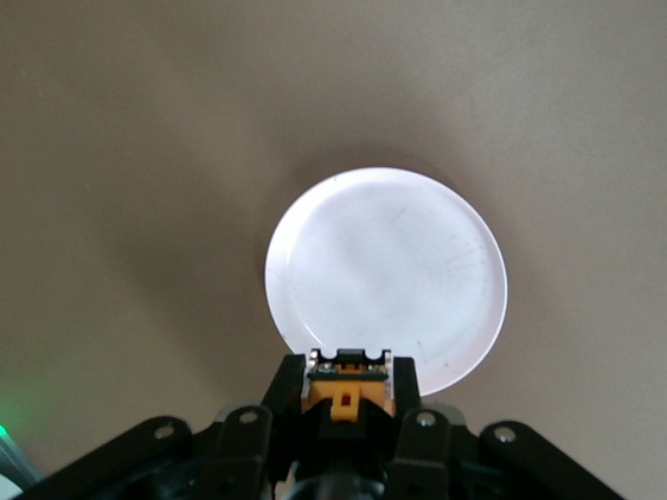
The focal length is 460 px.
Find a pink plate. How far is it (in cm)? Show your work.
Pixel: (386, 275)
Edge pixels: (273, 236), (505, 311)
Size in the image = √((505 - 273)² + (311 - 236)²) = 244 px
Real size ≈ 18.5 cm
Depth = focal length × real size / size in the image = 460 × 18.5 / 244 = 34.9 cm
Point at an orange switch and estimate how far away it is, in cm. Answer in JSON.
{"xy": [346, 385], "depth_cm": 13.5}
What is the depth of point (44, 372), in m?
0.440
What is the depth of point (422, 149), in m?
0.340
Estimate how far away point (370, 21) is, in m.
0.326
